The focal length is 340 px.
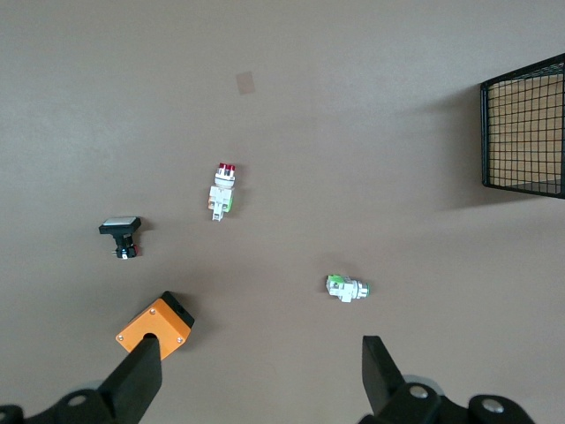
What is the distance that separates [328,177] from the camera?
52.4cm

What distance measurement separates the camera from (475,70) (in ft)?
1.637

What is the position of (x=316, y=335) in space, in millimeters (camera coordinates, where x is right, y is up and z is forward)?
(53, -201, 575)

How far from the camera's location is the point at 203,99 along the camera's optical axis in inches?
19.56

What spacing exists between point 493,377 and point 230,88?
658 mm

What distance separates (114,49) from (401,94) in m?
0.418

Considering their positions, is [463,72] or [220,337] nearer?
[463,72]

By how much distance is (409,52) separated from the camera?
492mm

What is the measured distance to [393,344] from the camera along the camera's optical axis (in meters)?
0.582

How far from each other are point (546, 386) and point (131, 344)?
2.321 feet

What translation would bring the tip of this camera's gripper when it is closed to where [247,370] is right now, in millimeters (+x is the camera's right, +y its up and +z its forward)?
(-54, -203, 420)

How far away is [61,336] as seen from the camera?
56.3cm

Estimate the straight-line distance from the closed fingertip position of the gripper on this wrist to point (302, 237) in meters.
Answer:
0.379

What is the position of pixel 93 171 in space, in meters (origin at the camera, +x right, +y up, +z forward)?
(-0.290, 0.066, 0.512)

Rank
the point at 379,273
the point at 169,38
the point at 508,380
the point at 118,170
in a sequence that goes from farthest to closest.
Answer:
the point at 508,380, the point at 379,273, the point at 118,170, the point at 169,38

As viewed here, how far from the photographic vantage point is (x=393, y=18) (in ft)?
1.583

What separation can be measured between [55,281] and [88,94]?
297 millimetres

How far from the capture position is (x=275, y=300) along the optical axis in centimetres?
56.1

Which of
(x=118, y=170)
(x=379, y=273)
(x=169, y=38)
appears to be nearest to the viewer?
(x=169, y=38)

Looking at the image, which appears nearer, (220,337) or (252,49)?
(252,49)

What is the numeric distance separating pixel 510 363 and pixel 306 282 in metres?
0.393

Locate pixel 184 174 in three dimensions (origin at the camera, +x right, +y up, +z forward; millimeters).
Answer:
(-153, 63, 517)

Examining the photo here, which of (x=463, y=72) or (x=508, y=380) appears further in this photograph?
(x=508, y=380)

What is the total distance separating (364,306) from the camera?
0.567 metres

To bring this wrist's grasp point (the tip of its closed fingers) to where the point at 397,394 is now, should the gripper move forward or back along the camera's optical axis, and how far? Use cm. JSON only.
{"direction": "back", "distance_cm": 5.8}

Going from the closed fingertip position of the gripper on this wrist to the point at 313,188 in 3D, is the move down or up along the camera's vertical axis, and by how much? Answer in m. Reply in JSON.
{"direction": "up", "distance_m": 0.104}

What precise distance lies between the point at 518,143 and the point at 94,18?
0.641m
